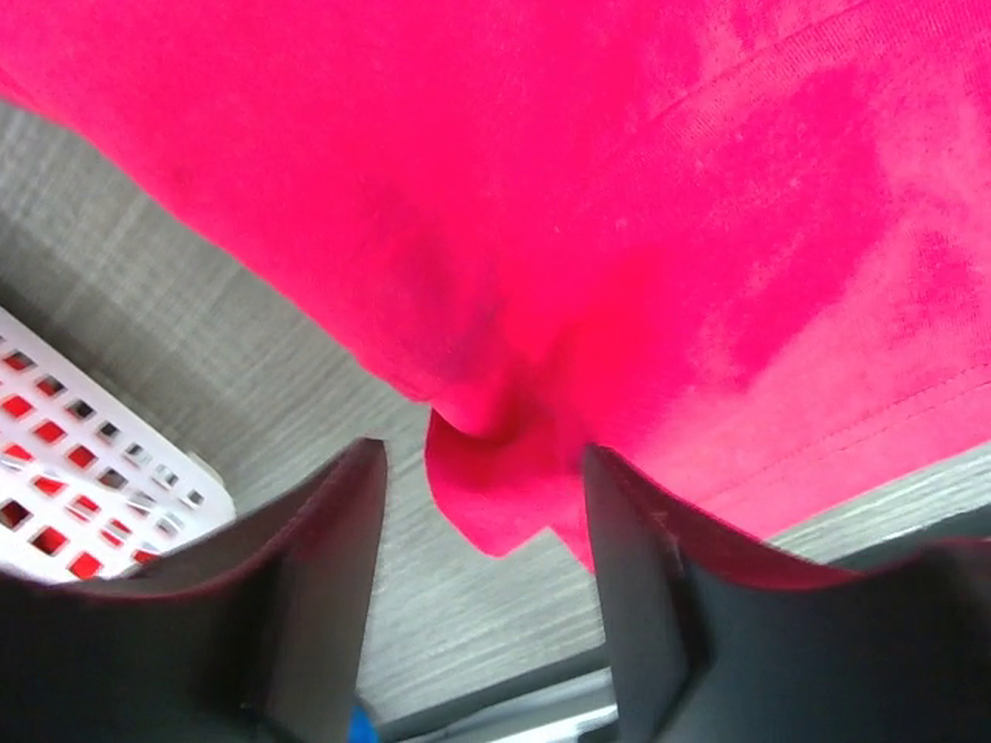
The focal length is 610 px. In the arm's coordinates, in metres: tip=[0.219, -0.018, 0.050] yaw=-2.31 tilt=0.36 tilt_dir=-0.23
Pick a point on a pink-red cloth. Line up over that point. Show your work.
Pink-red cloth: pixel (672, 232)
Going straight down, the gripper lands at: (498, 398)
Error right in the picture ~ 0.040 m
Error up in the picture ~ 0.046 m
Picture right, in the arm's axes = (cos(yaw), sin(yaw)) = (cos(-2.31), sin(-2.31)) = (-0.674, -0.739)
Picture up, in the arm's axes = (-sin(yaw), cos(yaw)) = (0.739, -0.674)
Move = error right * picture right + error up * picture up = 0.040 * (-0.674, -0.739) + 0.046 * (0.739, -0.674) = (0.007, -0.061) m
Target = tip + move = (0.219, -0.018) + (0.007, -0.061) = (0.226, -0.079) m
Length of the move = sqrt(0.007**2 + (-0.061)**2) = 0.061 m
Lined up before the move (within 0.02 m)? 0.061 >= 0.02, so no
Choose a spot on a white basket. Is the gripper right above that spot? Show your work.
White basket: pixel (101, 496)
Going straight down, the gripper lands at: (498, 398)
Error right in the picture ~ -0.106 m
Error up in the picture ~ -0.023 m
Picture right, in the arm's axes = (cos(yaw), sin(yaw)) = (cos(-2.31), sin(-2.31)) = (-0.674, -0.739)
Picture up, in the arm's axes = (-sin(yaw), cos(yaw)) = (0.739, -0.674)
Move = error right * picture right + error up * picture up = -0.106 * (-0.674, -0.739) + (-0.023) * (0.739, -0.674) = (0.054, 0.094) m
Target = tip + move = (0.219, -0.018) + (0.054, 0.094) = (0.273, 0.076) m
Length of the move = sqrt(0.054**2 + 0.094**2) = 0.108 m
Lined up (within 0.02 m)? 0.108 >= 0.02, so no
